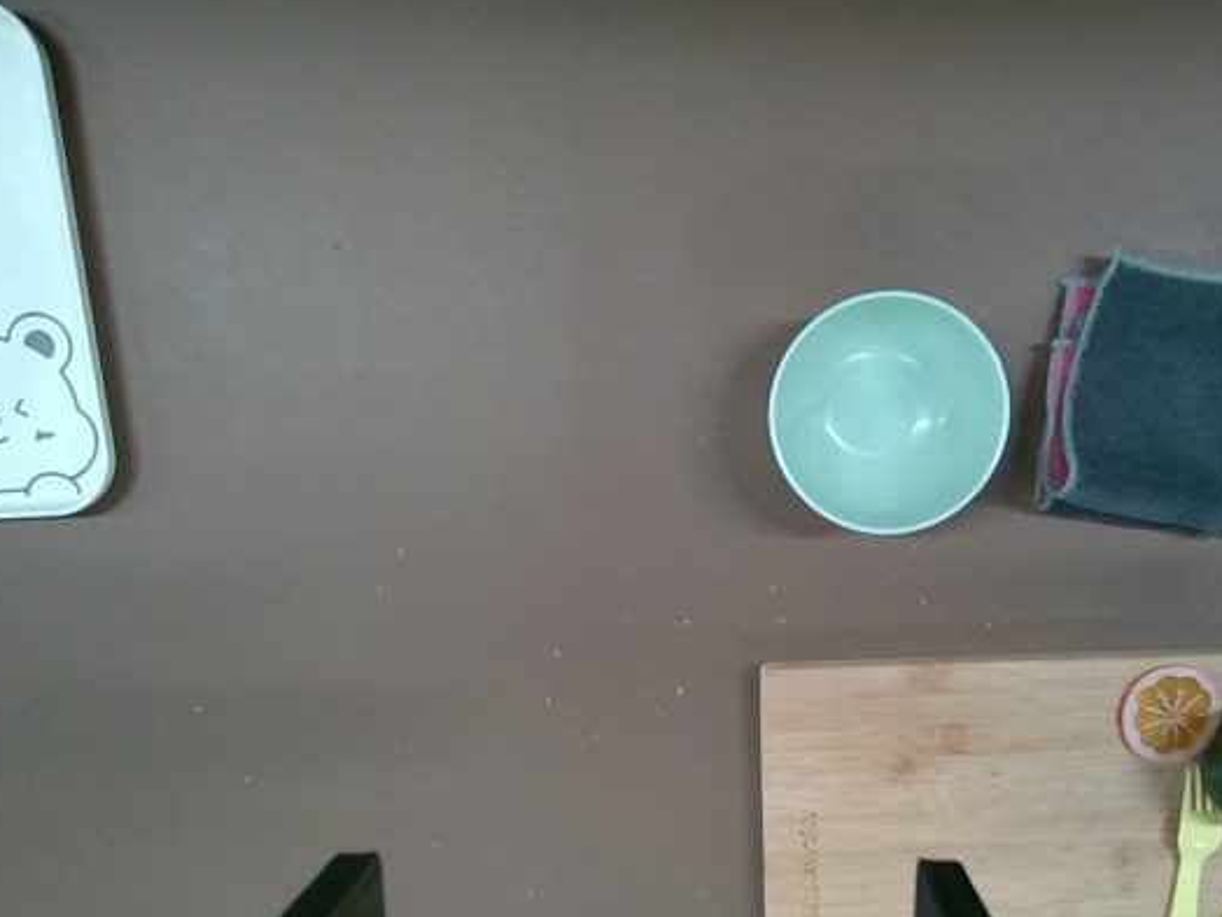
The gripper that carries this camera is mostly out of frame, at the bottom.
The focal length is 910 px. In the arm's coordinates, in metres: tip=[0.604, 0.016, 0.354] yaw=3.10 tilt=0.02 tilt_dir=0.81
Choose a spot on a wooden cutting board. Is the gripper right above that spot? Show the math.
Wooden cutting board: at (987, 764)
Going straight down, the gripper lands at: (702, 573)
Gap right in the image ≈ 0.164 m
Gap up in the image ≈ -0.110 m
Image right, in the arm's axes = (cos(yaw), sin(yaw)) = (cos(3.10), sin(3.10)) = (-0.999, 0.042)
Image up, in the arm's axes = (-sin(yaw), cos(yaw)) = (-0.042, -0.999)
Move = gap right × image right + gap up × image up = 0.164 × (-0.999, 0.042) + (-0.110) × (-0.042, -0.999) = (-0.159, 0.117) m
New position = tip + move = (0.604, 0.016) + (-0.159, 0.117) = (0.445, 0.133) m
Distance to move = √((-0.159)² + 0.117²) = 0.197 m
Lined up (within 0.02 m)? 0.197 ≥ 0.02, so no
